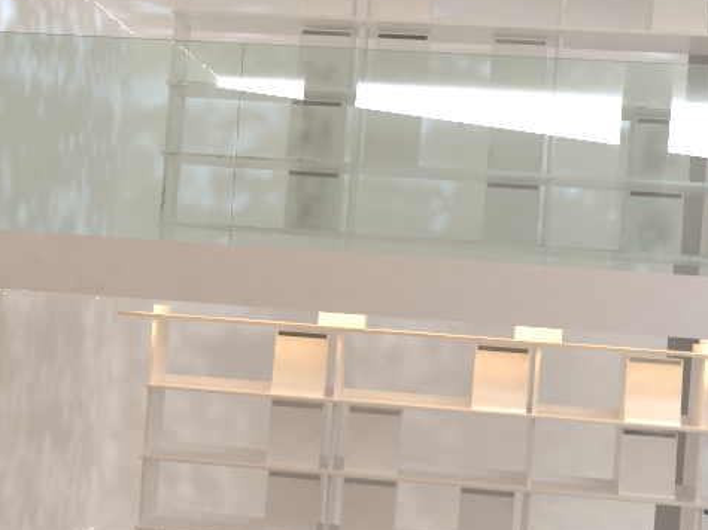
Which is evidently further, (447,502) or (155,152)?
(447,502)

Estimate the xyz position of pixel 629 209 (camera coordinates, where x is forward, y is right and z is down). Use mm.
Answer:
(4859, 999, -201)

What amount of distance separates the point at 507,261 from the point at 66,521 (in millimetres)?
5567

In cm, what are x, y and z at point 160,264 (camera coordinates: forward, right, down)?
(488, -72, 0)

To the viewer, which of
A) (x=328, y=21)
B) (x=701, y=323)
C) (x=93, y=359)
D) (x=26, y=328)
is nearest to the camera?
(x=701, y=323)

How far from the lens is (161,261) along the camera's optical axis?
4.88 m

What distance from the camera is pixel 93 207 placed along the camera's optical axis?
16.5 ft

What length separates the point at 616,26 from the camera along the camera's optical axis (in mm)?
9088

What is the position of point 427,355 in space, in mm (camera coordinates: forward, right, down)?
(10117, 556, 690)

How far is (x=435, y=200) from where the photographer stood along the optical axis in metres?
4.91

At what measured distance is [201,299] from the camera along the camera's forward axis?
4.86m

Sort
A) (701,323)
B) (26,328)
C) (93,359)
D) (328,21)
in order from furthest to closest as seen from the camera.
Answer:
(93,359)
(26,328)
(328,21)
(701,323)

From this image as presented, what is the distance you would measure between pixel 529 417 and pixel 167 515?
6.04ft

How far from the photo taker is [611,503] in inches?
392

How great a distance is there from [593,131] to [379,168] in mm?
792

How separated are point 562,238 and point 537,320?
1.09 ft

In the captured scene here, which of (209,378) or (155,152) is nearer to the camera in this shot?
(155,152)

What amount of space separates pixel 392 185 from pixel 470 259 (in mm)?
398

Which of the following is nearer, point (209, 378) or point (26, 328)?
point (209, 378)

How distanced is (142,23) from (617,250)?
5991mm

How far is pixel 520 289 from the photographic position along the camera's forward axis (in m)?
4.77

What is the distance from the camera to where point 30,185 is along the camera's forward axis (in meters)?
5.04

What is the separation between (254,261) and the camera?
15.9ft
